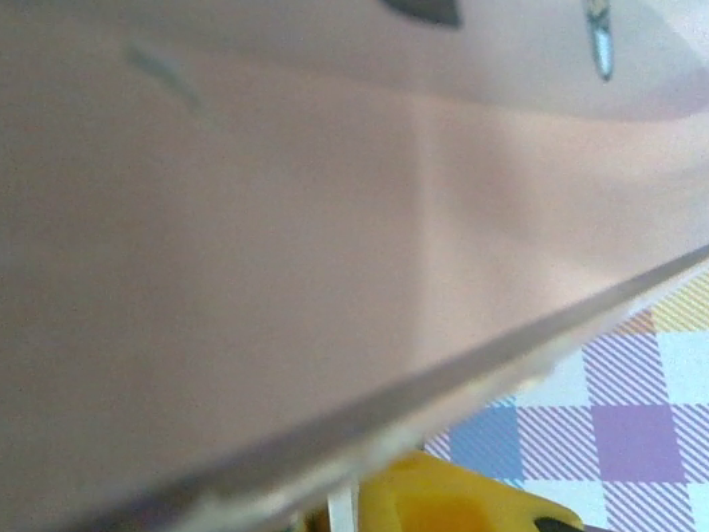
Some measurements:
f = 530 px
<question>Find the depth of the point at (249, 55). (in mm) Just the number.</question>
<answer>80</answer>
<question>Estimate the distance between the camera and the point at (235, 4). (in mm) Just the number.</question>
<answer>82</answer>
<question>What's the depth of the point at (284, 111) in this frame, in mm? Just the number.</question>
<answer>80</answer>
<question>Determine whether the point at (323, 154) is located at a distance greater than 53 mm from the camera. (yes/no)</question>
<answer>yes</answer>
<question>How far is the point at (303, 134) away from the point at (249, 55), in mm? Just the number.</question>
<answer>15</answer>
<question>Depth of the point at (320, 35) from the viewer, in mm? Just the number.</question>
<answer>89</answer>
